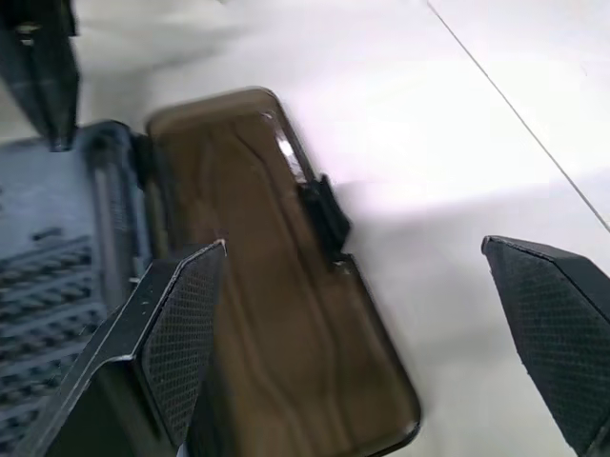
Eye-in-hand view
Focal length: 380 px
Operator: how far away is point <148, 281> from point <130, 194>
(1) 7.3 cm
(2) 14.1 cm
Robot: 2
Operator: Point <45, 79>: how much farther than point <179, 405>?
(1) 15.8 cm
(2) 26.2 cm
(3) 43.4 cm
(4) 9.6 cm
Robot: 4
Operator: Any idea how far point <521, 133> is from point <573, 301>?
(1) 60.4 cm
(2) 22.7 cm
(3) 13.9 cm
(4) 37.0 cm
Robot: 2
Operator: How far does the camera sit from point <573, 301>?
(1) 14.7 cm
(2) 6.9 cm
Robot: 2
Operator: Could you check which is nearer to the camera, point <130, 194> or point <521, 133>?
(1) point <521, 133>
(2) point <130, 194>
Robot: 2
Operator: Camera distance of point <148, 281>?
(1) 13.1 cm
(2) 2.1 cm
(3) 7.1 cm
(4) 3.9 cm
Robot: 3
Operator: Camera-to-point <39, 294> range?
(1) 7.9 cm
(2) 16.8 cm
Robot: 2
